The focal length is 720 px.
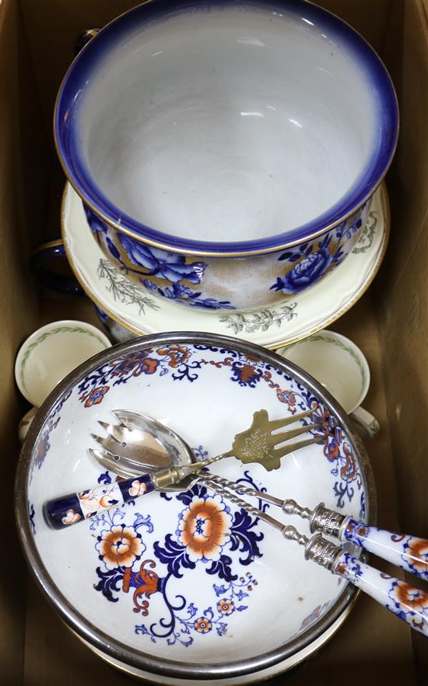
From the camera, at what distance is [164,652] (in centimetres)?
39

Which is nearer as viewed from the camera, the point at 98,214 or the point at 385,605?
the point at 385,605

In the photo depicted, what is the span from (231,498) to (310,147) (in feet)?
0.92

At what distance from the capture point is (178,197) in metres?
0.56

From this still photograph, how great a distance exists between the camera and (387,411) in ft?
1.74

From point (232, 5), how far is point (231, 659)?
419 mm

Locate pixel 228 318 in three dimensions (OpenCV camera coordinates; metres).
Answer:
(0.01, -0.02, 0.48)

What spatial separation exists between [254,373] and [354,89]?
202 mm

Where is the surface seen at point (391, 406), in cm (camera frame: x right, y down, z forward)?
(13, 5, 52)

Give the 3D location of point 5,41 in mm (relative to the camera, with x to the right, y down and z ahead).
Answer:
(-142, -205, 490)

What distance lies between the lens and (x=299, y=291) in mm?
447

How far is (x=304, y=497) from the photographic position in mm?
447

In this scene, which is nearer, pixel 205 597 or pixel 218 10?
pixel 205 597

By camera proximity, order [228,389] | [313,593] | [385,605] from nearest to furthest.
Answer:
[385,605] → [313,593] → [228,389]

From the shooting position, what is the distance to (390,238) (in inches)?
21.6

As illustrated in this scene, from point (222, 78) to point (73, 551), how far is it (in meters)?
0.36

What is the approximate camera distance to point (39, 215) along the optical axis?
59 centimetres

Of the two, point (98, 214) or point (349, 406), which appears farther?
point (349, 406)

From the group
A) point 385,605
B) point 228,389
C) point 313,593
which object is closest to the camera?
point 385,605

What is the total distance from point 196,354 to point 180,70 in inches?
8.7

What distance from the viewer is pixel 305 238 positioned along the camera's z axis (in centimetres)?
40

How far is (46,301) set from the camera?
575 mm

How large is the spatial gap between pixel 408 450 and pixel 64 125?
0.30 metres
